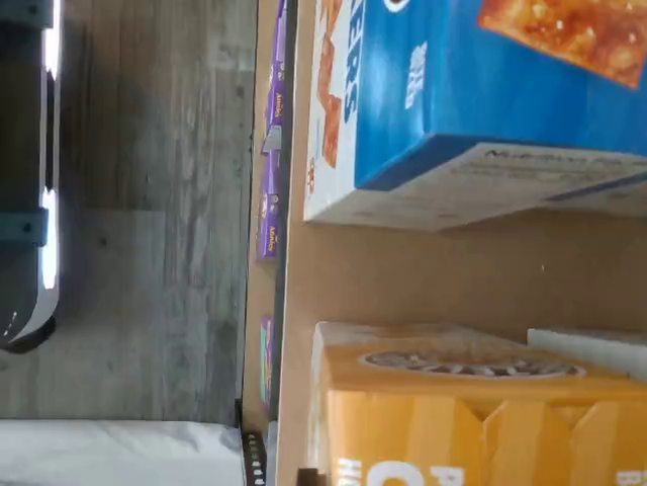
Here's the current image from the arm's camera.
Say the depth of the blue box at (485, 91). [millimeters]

120 millimeters

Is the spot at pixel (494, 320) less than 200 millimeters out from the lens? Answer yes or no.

No

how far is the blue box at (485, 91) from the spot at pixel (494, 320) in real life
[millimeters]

242 millimeters

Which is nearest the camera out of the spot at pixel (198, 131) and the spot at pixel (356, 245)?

The spot at pixel (356, 245)

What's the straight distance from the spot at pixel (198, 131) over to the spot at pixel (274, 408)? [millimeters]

772 millimeters

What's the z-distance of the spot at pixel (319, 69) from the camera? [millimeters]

290 millimeters

